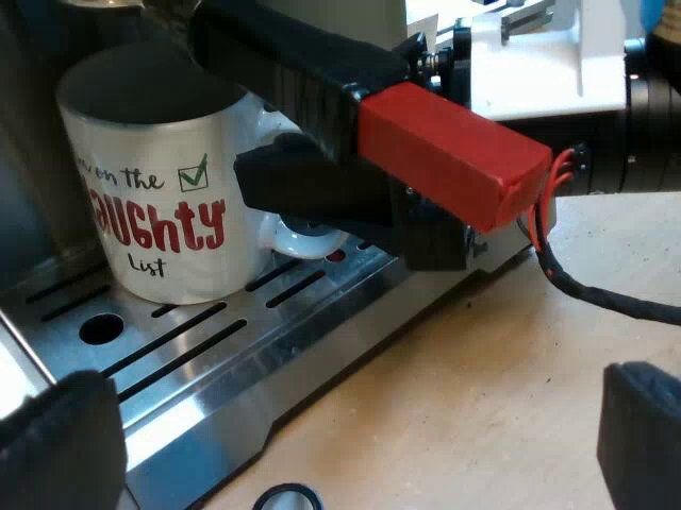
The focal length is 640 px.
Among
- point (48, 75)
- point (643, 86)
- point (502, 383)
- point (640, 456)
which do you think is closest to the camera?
point (640, 456)

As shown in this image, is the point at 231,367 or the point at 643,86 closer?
the point at 643,86

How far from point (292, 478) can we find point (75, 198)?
169mm

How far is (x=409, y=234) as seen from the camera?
0.200 metres

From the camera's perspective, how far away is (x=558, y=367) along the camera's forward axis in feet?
1.147

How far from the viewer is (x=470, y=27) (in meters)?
0.241

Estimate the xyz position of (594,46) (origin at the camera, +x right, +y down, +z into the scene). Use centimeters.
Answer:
(8.3, -7.7, 22.1)

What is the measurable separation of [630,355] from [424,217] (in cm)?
21.6

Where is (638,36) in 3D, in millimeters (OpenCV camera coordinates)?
(104, -84, 233)

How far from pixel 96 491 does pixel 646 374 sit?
0.094 metres

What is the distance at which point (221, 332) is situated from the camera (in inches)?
11.49

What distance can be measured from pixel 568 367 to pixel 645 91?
17.1 centimetres

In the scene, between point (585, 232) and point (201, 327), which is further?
point (585, 232)

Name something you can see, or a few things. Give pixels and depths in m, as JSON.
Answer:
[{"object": "machine", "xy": [27, 138], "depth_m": 0.282}, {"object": "red block", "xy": [447, 149], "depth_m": 0.148}, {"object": "counter", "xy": [479, 351], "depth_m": 0.358}]

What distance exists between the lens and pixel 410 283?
333 millimetres

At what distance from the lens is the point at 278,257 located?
32.9cm

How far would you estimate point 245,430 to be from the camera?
28.4cm

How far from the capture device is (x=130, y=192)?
257 millimetres
